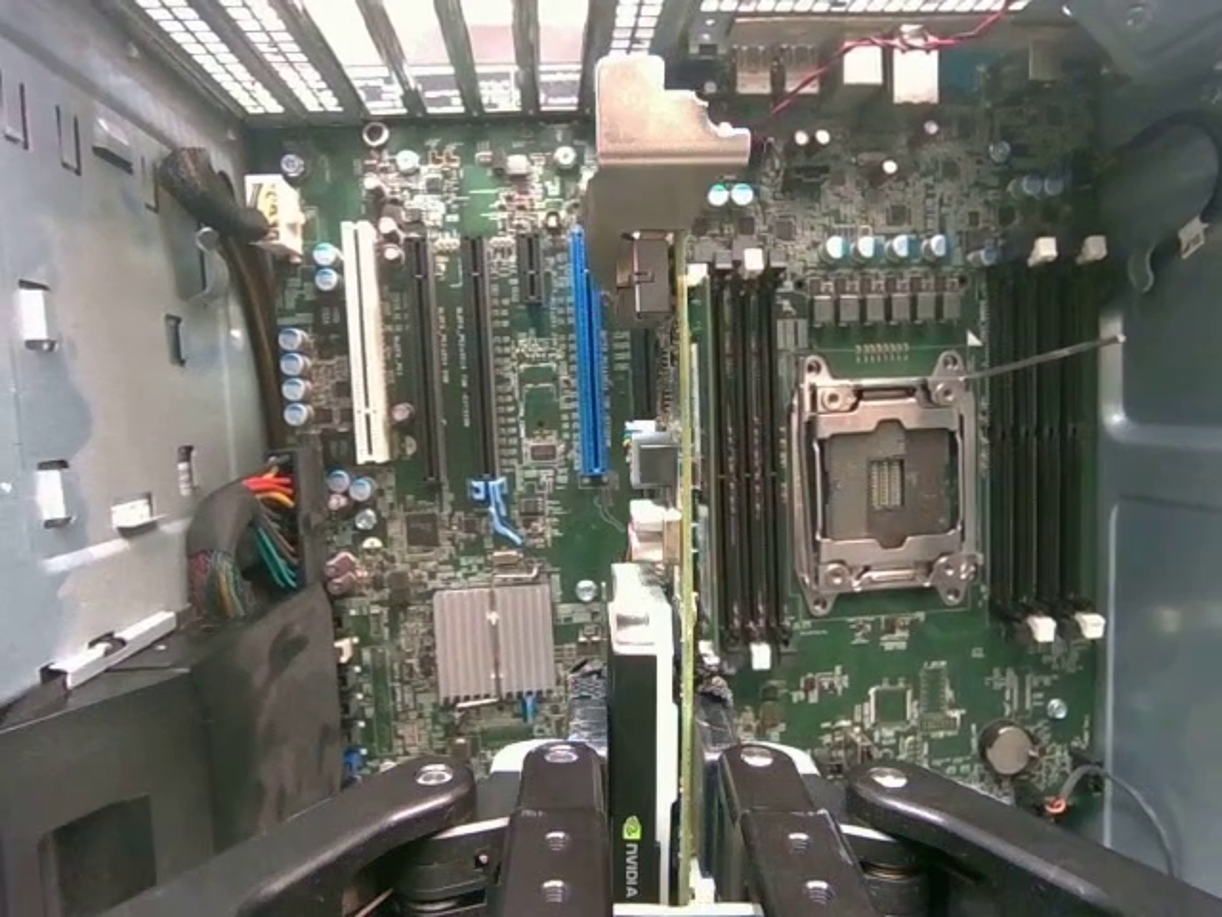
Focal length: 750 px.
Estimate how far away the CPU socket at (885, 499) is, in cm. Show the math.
Real size ≈ 8.3 cm
Edge pixels: (880, 380), (889, 590)
Size in the image = √((889 − 880)² + (590 − 380)²) = 210 px
Depth = focal length × real size ÷ size in the image = 750 × 8.3 ÷ 210 = 29.6 cm
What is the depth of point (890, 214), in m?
0.29
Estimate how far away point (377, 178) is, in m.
0.27
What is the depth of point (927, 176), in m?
0.29
